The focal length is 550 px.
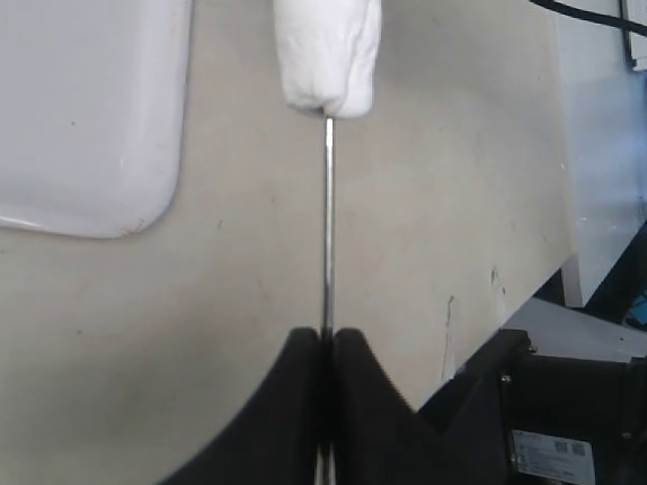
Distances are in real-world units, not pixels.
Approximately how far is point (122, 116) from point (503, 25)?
1.735ft

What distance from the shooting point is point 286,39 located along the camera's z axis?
10.0cm

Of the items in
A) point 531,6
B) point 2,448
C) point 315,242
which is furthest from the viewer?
point 531,6

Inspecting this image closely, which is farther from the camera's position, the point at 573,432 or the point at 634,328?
the point at 634,328

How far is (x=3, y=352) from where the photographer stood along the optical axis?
7.07 inches

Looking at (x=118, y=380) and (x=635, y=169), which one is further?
(x=635, y=169)

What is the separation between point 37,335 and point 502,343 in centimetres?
40.9

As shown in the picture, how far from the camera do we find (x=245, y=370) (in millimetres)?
265

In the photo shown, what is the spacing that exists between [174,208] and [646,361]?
38.8 cm

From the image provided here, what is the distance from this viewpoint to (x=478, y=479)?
68mm

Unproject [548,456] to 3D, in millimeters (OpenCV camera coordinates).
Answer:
(182, 173, 461)

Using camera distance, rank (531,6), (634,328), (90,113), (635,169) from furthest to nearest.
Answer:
(634,328)
(635,169)
(531,6)
(90,113)

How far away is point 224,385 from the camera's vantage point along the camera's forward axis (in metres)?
0.254

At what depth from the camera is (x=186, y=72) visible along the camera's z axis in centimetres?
24.0

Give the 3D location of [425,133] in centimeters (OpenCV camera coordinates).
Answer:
(8.2, -8.8, 44.2)

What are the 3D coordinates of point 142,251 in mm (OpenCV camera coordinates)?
(-72, 4, 223)

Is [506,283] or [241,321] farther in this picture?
[506,283]

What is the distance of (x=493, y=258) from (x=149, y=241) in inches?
15.65

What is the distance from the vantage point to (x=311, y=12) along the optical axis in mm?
98

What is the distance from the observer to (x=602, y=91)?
1.089 m

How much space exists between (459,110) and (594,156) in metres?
0.592

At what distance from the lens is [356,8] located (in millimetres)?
100

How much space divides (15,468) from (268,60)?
21.4cm
